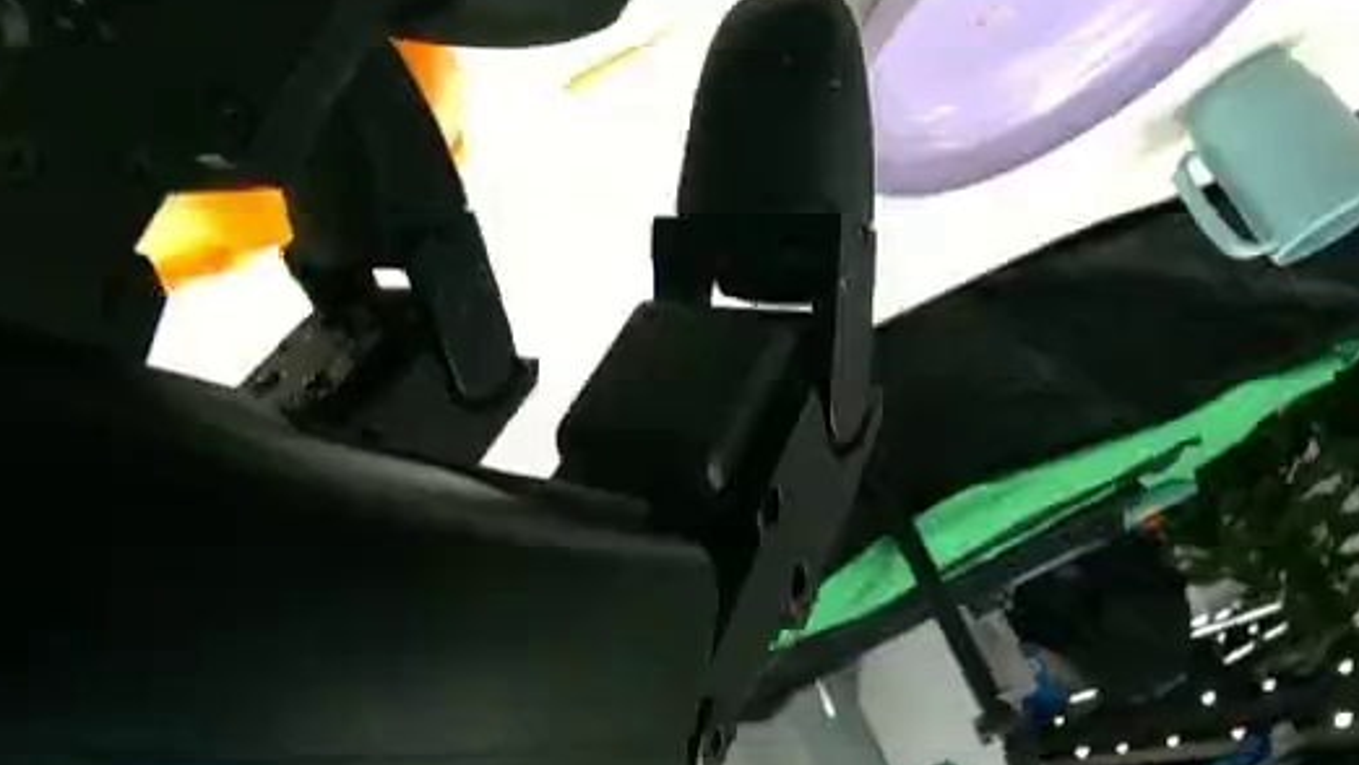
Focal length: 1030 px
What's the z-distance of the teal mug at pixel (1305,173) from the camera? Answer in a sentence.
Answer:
Relative to the camera, the teal mug at pixel (1305,173) sits at a depth of 0.517 m.
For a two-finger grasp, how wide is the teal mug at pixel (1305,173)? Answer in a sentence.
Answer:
Edge to edge, the teal mug at pixel (1305,173) spans 0.093 m.
